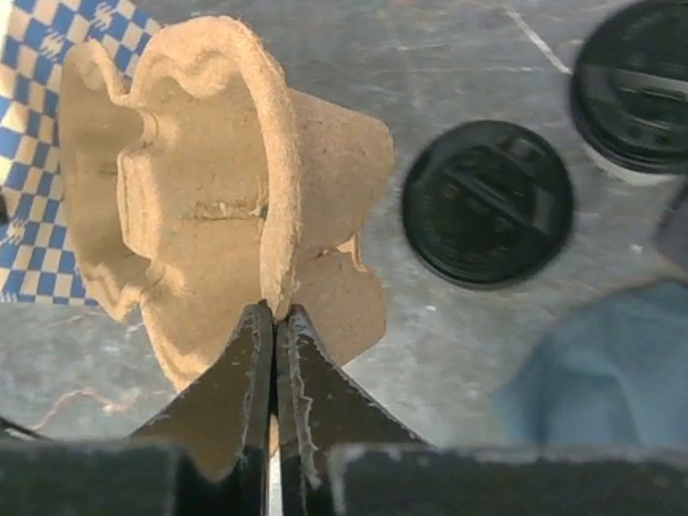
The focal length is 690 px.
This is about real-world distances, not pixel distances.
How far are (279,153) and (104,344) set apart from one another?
46.4 centimetres

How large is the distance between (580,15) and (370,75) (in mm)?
147

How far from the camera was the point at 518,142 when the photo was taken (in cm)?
35.7

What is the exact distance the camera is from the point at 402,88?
50.1 cm

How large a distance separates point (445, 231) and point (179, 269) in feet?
0.700

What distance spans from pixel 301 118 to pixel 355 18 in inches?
15.77

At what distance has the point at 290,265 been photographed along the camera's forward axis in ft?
0.442

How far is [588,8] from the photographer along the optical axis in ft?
1.546

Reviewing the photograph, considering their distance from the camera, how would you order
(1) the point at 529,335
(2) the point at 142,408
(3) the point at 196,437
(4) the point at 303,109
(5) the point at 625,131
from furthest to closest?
(2) the point at 142,408, (1) the point at 529,335, (5) the point at 625,131, (4) the point at 303,109, (3) the point at 196,437

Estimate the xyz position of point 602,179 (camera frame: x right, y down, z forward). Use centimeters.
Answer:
(16.6, -5.1, 45.8)

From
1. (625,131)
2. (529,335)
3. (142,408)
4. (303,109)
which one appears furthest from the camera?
(142,408)

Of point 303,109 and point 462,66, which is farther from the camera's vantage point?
point 462,66

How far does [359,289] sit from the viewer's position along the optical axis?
7.07 inches

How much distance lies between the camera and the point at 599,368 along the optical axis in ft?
1.349

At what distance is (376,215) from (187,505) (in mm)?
461

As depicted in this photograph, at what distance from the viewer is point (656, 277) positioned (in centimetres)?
44.3

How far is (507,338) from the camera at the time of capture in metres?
0.464

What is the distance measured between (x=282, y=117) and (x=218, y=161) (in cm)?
4.5

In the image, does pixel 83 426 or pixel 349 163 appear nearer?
pixel 349 163

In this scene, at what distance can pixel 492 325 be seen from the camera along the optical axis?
1.533 ft

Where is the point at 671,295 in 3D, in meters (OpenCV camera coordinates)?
(0.192, 0.022, 0.424)

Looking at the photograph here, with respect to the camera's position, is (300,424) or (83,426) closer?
(300,424)

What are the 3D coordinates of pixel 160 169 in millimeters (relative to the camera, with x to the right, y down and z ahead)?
(-46, -22, 168)
